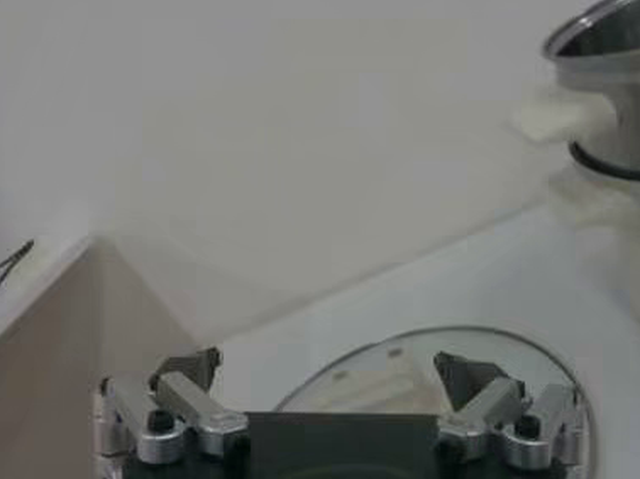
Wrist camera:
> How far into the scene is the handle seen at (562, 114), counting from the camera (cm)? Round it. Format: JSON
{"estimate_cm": 32}
